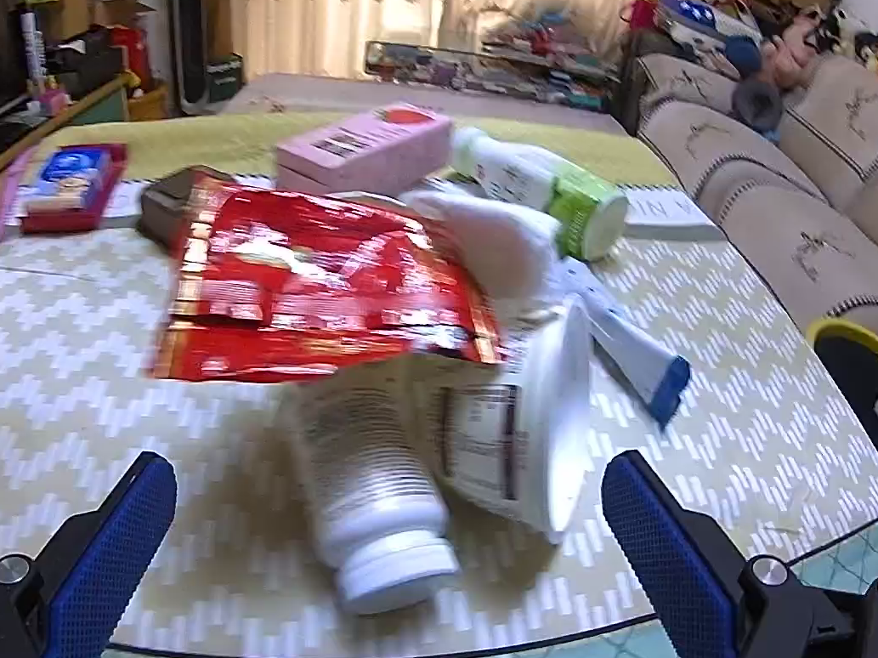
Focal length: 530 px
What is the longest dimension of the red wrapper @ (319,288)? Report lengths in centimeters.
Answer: 10.7 cm
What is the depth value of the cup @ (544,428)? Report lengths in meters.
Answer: 0.154 m
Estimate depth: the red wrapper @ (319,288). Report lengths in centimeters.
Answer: 16.4 cm
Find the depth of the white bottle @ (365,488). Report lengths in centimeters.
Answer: 16.7 cm
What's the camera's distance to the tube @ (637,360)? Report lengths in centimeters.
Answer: 25.3 cm
